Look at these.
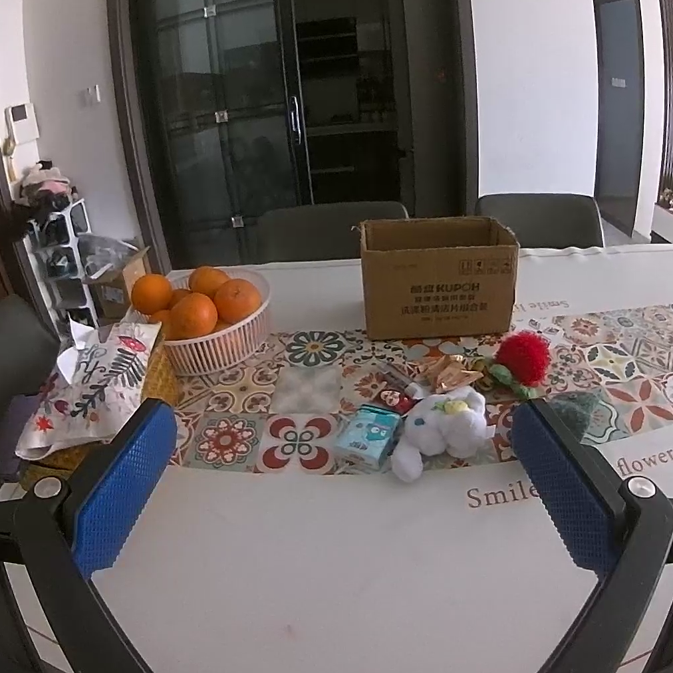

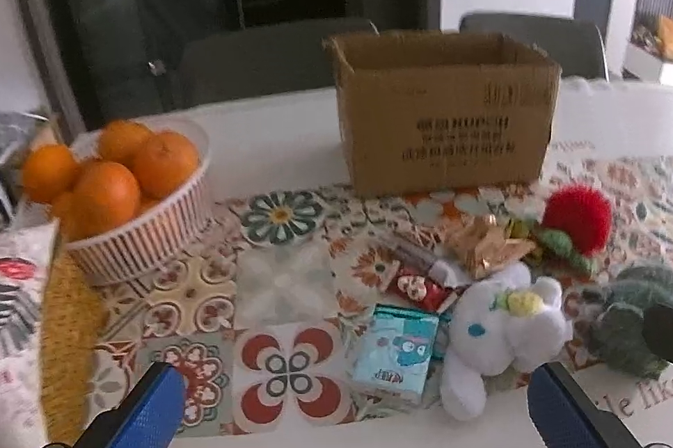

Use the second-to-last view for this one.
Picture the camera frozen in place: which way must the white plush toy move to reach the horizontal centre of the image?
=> left
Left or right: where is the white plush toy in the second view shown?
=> right
